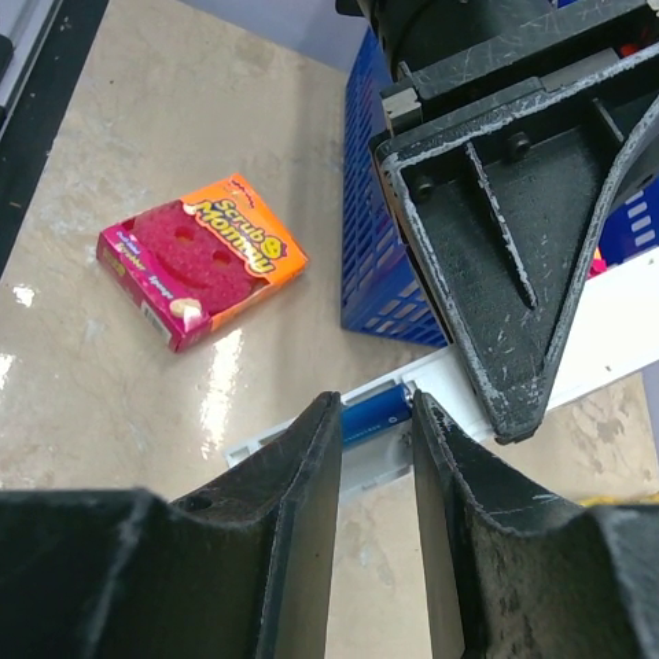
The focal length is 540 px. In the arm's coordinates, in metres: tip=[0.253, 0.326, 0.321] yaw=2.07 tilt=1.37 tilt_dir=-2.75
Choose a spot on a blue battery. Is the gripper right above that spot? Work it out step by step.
Blue battery: at (385, 411)
Spot straight below the gripper: (369, 407)
Gap right in the picture ≈ 0.004 m
Gap up in the picture ≈ 0.000 m
Picture right, in the arm's axes = (cos(yaw), sin(yaw)) = (cos(2.07), sin(2.07)) = (-0.479, 0.878)
Picture up, in the arm's axes = (-sin(yaw), cos(yaw)) = (-0.878, -0.479)
Move = gap right × picture right + gap up × picture up = 0.004 × (-0.479, 0.878) + 0.000 × (-0.878, -0.479) = (-0.002, 0.004) m
New position = tip + move = (0.253, 0.326) + (-0.002, 0.004) = (0.251, 0.330) m
Length of the move = √((-0.002)² + 0.004²) = 0.004 m
Lined up (within 0.02 m)? 0.004 < 0.02, so yes
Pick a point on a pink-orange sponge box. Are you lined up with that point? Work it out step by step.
Pink-orange sponge box: at (203, 254)
Spot straight below the gripper: (369, 407)
Gap right in the picture ≈ -0.025 m
Gap up in the picture ≈ 0.206 m
Picture right, in the arm's axes = (cos(yaw), sin(yaw)) = (cos(2.07), sin(2.07)) = (-0.479, 0.878)
Picture up, in the arm's axes = (-sin(yaw), cos(yaw)) = (-0.878, -0.479)
Move = gap right × picture right + gap up × picture up = -0.025 × (-0.479, 0.878) + 0.206 × (-0.878, -0.479) = (-0.169, -0.121) m
New position = tip + move = (0.253, 0.326) + (-0.169, -0.121) = (0.084, 0.205) m
Length of the move = √((-0.169)² + (-0.121)²) = 0.208 m
Lined up (within 0.02 m)? 0.208 ≥ 0.02, so no
